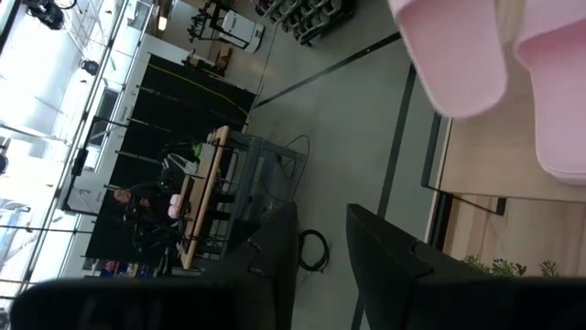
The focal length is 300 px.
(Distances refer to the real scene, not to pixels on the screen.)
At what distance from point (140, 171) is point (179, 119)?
83.8 centimetres

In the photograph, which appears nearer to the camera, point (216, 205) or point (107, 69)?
point (216, 205)

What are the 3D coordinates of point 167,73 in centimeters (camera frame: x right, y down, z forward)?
(-174.0, -127.7, 401.9)

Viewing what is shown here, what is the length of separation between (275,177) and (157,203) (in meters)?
1.266

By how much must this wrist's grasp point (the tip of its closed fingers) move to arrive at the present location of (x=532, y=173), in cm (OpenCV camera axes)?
(22.9, -1.3, 18.5)

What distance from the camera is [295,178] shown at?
289.9 centimetres

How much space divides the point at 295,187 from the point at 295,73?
154.8 cm

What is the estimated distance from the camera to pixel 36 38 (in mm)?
3354

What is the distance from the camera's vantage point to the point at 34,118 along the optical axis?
3561mm

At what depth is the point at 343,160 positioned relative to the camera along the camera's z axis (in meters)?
2.322

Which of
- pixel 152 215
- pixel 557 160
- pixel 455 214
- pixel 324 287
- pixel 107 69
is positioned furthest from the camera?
pixel 107 69

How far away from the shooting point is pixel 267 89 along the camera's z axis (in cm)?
433.1

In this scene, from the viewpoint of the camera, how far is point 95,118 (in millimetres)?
3763

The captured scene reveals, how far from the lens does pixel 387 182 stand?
187.0 centimetres

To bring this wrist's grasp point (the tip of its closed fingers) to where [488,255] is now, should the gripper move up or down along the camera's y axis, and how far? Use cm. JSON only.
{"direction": "down", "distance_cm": 11.5}

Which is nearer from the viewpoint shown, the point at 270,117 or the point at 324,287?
the point at 324,287

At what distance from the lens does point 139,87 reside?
12.590 feet

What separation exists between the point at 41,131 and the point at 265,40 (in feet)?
11.231

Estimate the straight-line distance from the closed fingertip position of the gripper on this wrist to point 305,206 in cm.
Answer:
253.0

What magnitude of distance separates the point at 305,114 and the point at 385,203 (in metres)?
1.559

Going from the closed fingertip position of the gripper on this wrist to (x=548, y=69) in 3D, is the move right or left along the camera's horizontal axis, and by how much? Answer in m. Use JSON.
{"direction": "right", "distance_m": 0.234}

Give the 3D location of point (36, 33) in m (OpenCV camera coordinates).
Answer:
(-2.942, -1.525, 3.341)

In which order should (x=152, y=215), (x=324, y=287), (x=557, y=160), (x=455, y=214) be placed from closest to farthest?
1. (x=557, y=160)
2. (x=455, y=214)
3. (x=324, y=287)
4. (x=152, y=215)

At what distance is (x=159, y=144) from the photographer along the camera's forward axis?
380.9 cm

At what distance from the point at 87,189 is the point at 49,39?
6.063 feet

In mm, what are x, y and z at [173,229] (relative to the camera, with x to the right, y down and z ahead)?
(-1150, 588, 2802)

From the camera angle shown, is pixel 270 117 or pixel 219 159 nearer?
pixel 219 159
